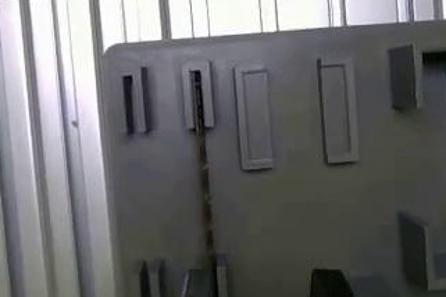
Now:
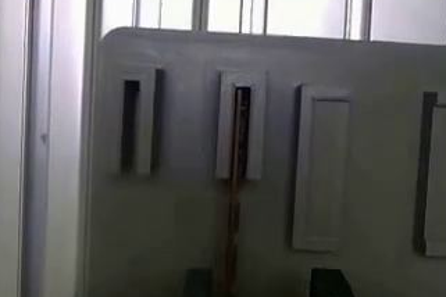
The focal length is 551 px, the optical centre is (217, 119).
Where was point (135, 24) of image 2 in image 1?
[124, 40]
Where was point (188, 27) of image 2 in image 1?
[159, 37]
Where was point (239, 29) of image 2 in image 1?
[192, 34]
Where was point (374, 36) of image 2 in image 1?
[280, 27]
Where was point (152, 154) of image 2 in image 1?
[146, 122]
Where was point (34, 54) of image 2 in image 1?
[61, 69]
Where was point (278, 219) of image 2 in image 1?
[232, 153]
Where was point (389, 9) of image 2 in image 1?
[287, 8]
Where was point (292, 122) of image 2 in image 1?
[232, 89]
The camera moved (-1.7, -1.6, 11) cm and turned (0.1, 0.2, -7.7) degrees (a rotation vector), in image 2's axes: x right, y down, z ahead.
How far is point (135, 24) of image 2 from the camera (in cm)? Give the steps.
Same point in image 1: (124, 40)
Lens distortion: small
Without the rotation = (124, 40) rotated by (-0.1, -0.2, 7.7) degrees = (133, 29)
Shift in y = 29 - 24 = 5 px, too small to triangulate
Estimated depth ~ 20.4 cm
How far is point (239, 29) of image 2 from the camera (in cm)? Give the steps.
Same point in image 1: (192, 34)
Lens distortion: small
Without the rotation = (192, 34) rotated by (-0.1, -0.2, 7.7) degrees = (202, 32)
Shift in x = 202 - 239 = -37 px
Pixels from centre = 202 - 217 = -15 px
Depth = (focal length * move right - pixels from centre * move ahead) / shift = (551 * (-1.7) - (-15) * 11) / (-37) = (-936.7 - (-165)) / (-37) = -771.7 / (-37) = 20.9 cm
